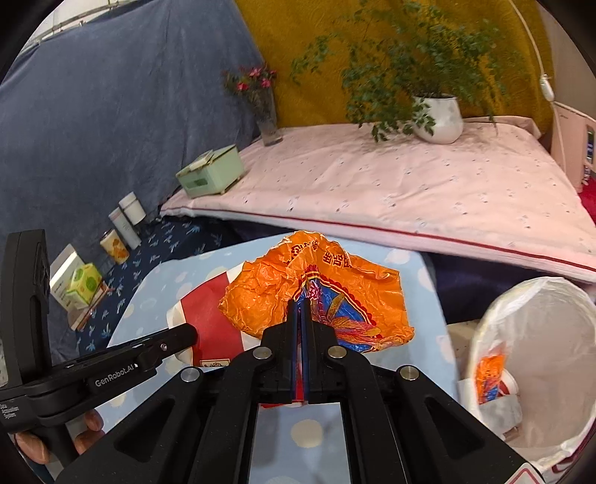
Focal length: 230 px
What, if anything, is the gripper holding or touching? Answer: The fingertips are at the crumpled orange wrapper and appear to be touching it, although a firm grasp cannot be confirmed.
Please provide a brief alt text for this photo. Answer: Robotic gripper at a crumpled orange wrapper
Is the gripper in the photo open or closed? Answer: The gripper appears closed or very nearly closed.
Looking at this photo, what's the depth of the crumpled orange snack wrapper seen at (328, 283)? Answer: About 0.141 m
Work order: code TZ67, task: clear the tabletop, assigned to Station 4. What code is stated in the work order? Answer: The code stated in the work order is TZ67.
